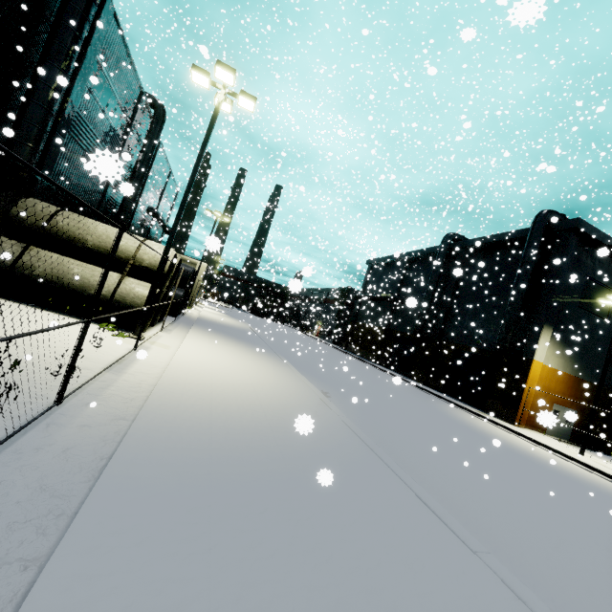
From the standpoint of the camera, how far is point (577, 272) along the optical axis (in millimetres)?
23625

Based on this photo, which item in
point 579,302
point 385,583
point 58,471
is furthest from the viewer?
point 579,302

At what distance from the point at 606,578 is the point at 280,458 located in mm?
6197

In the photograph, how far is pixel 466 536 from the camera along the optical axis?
15.3ft

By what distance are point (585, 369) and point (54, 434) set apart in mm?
32945

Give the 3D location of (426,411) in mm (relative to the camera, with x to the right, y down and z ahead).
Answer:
(6673, 5876, 17016)

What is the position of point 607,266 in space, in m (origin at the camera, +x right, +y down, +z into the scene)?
(24.25, -3.19, 24.59)

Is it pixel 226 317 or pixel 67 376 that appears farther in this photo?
pixel 226 317

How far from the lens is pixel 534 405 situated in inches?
906

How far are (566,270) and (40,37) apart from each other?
3287 centimetres

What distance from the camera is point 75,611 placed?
207 cm

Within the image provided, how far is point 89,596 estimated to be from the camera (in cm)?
219

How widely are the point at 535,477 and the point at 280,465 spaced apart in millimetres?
10774

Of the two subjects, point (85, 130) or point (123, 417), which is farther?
point (85, 130)

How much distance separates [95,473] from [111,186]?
2572cm

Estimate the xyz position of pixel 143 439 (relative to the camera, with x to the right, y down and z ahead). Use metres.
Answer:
(-2.35, 1.93, 4.43)

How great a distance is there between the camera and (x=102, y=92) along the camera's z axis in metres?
18.5

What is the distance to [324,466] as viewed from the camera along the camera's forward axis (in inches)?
217

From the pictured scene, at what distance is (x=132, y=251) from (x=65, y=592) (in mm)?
12244

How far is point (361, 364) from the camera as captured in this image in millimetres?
34625

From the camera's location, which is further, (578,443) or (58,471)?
(578,443)

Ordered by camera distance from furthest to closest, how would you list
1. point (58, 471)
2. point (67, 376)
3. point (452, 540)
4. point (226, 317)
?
point (226, 317) > point (67, 376) > point (452, 540) > point (58, 471)

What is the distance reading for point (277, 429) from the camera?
6504 millimetres
